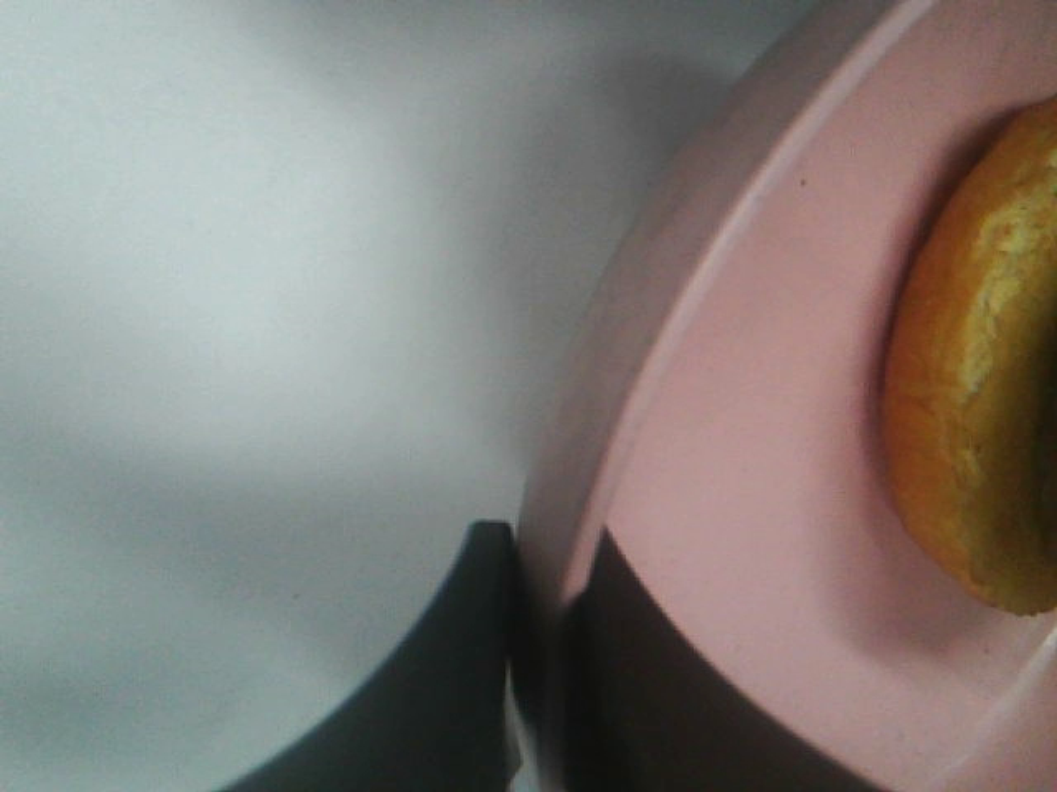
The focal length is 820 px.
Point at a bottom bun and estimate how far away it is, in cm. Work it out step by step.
Position in the image: (985, 396)
Edge pixels: (968, 172), (968, 589)
Apparent size = 589 - 172 = 417 px
Physical size ~ 7.4 cm
Depth = focal length * physical size / apparent size = 820 * 7.4 / 417 = 14.6 cm
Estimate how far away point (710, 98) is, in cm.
23.7
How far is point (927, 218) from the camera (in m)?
0.14
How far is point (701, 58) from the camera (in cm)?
23.2
